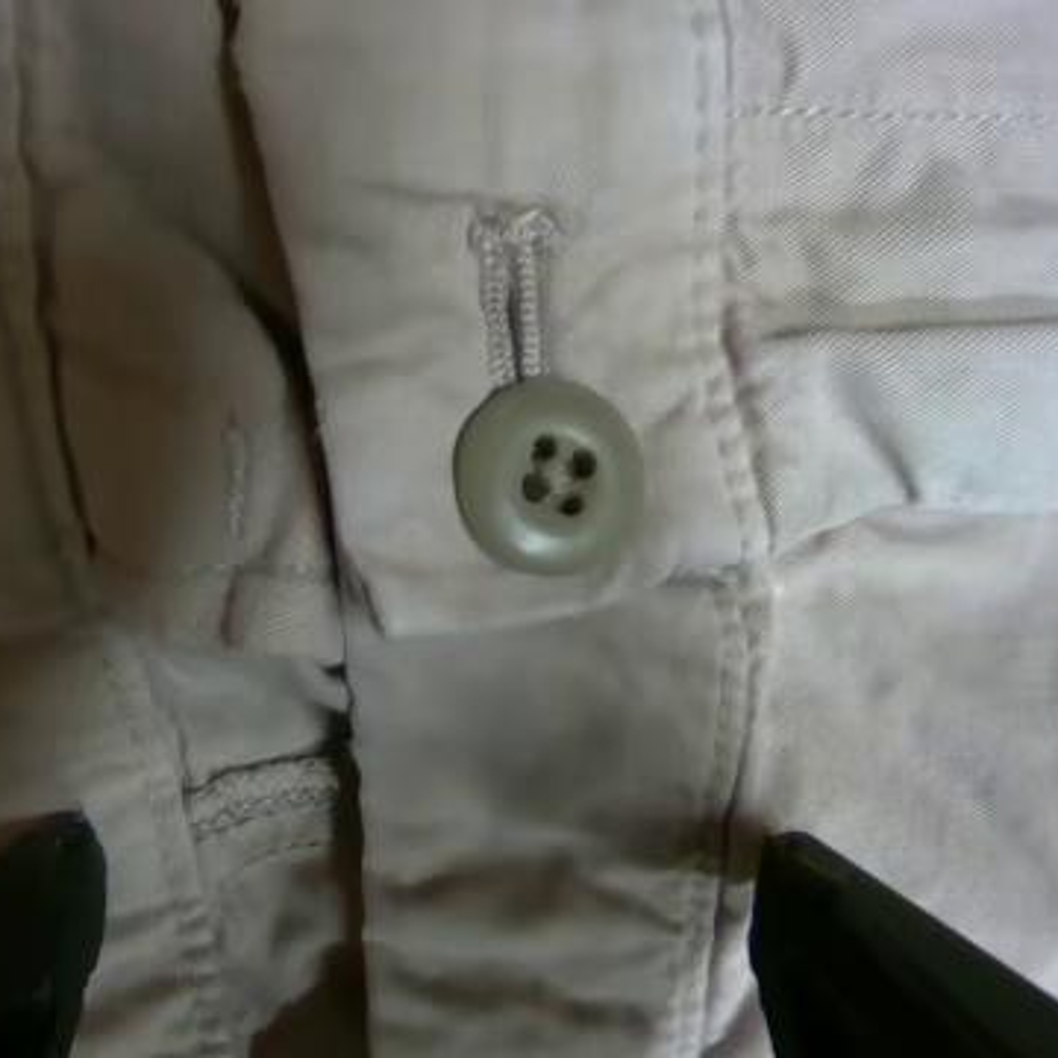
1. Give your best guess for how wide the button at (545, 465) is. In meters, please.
approx. 0.017 m
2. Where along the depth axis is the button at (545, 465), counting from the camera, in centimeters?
approx. 8.5 cm
